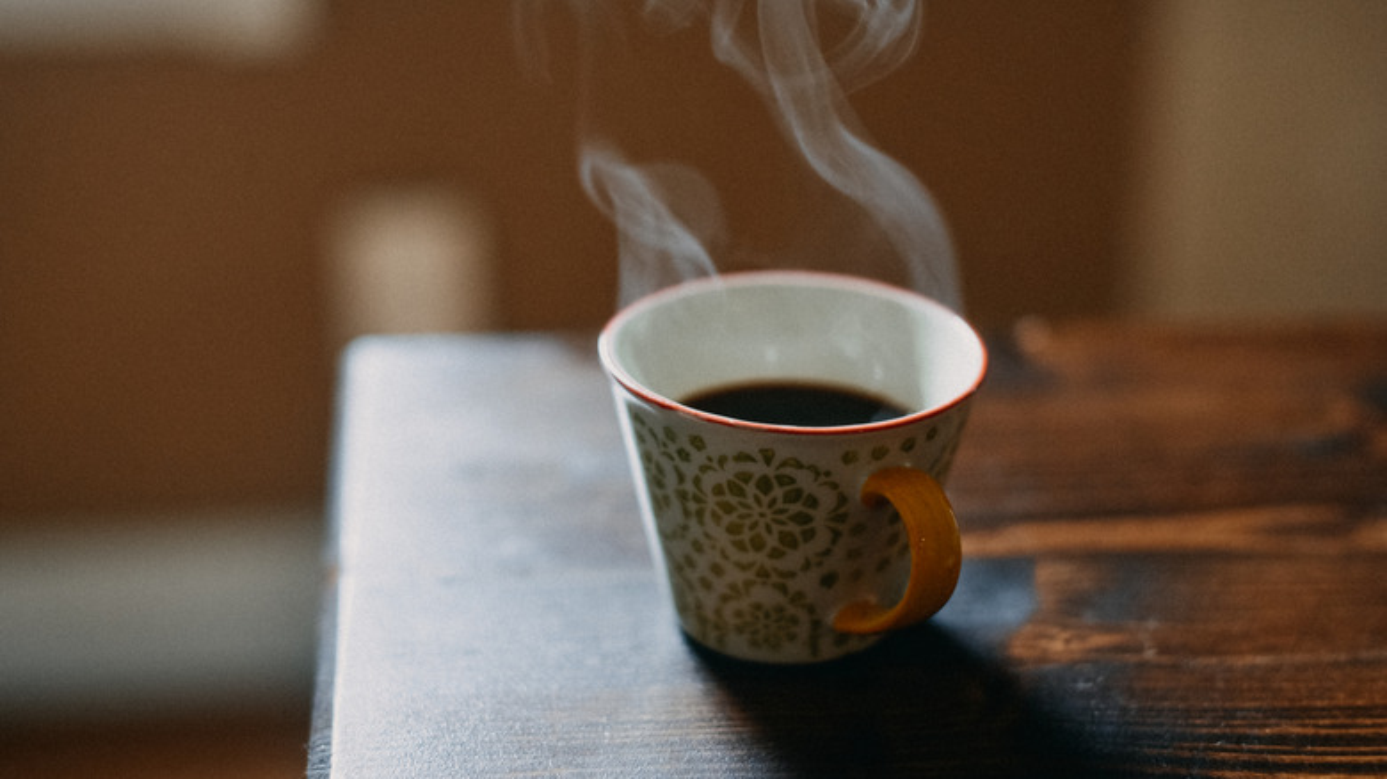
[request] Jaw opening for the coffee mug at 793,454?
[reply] 10.0 centimeters
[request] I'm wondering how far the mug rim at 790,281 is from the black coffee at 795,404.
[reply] 4.6 centimeters
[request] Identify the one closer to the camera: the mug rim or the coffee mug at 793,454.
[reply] The coffee mug
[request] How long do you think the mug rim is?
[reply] 10.8 centimeters
